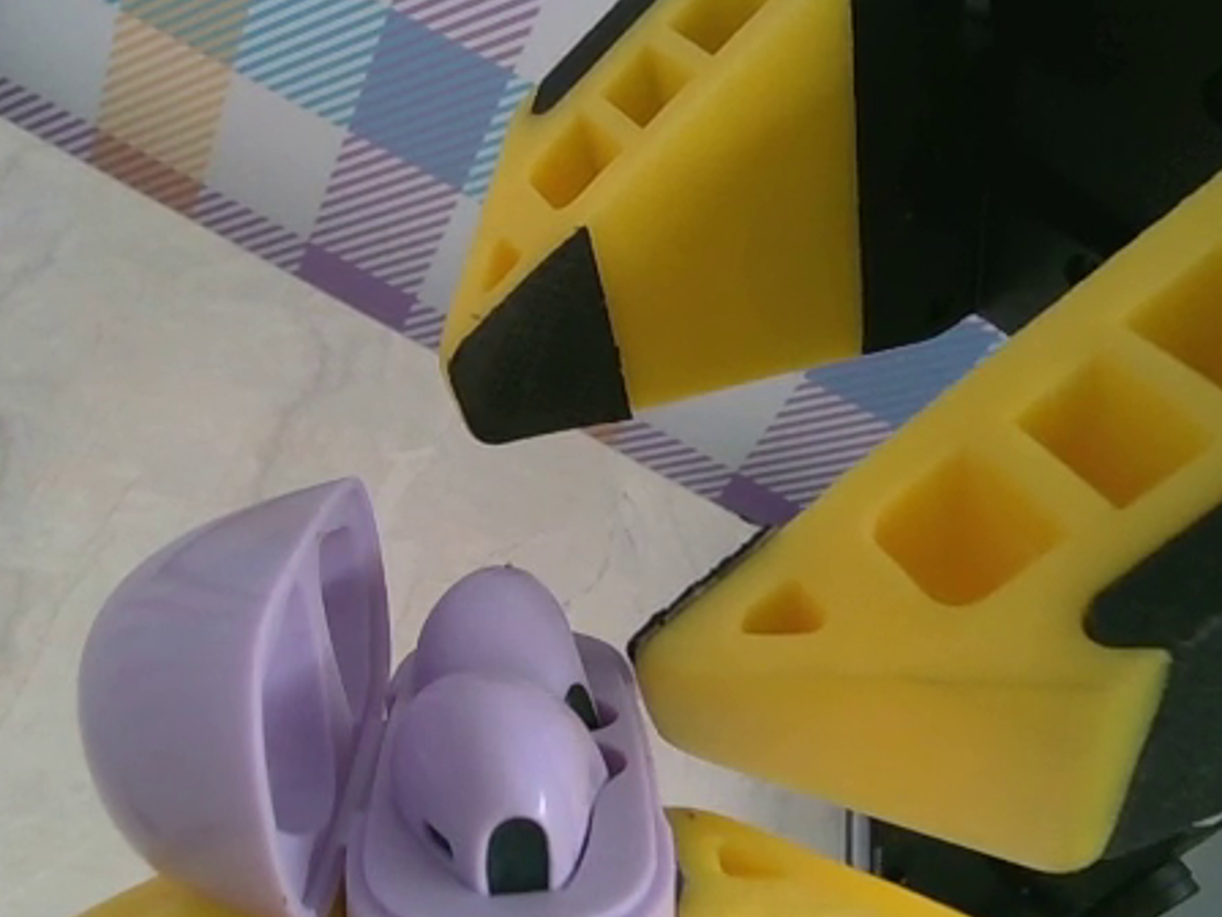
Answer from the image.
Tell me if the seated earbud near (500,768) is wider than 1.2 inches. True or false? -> false
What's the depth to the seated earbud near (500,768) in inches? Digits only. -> 2.4
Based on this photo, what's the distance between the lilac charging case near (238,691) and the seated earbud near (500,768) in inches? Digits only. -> 0.6
